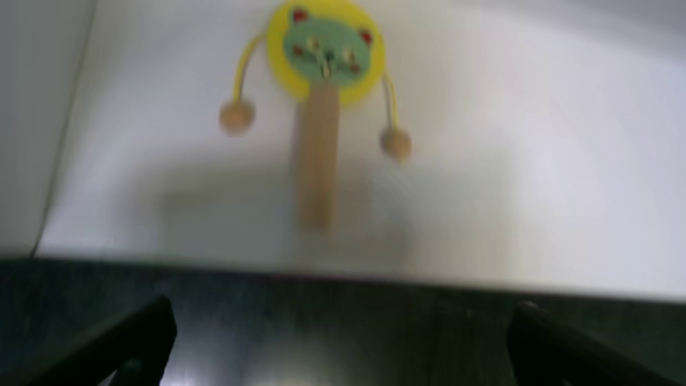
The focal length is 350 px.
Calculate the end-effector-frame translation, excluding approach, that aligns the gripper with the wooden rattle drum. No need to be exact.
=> Shift 11 millimetres left and 32 millimetres up.
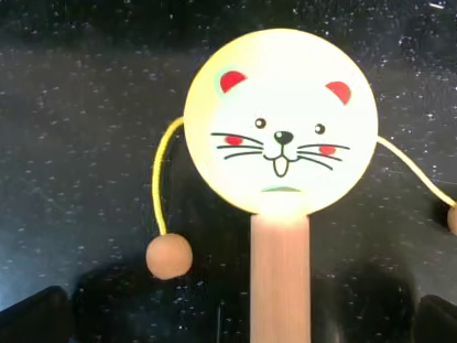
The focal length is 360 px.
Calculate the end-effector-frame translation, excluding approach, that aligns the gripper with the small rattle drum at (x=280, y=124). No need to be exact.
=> Shift 9 millimetres right and 45 millimetres up.
